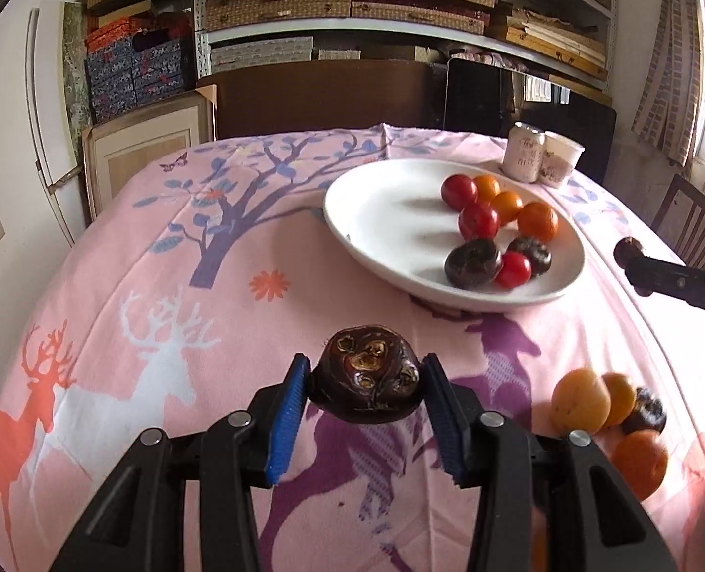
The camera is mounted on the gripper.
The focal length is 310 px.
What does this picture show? It shows a robot gripper holding a dark round object above a table set with a plate of colorful fruit-like items.
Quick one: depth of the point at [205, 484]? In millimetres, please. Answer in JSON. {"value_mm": 52}
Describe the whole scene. A black gripper with blue pads holds a dark brown, round fruit-like object over a table with a pink cloth printed with deer and a tree. A white plate of red, orange and dark fruit-like items sits on the table, with more of them loose at the right. Shelves with boxes stand in the background.
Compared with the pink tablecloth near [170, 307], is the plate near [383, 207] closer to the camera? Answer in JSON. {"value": false}
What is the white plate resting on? The table with the pink cloth
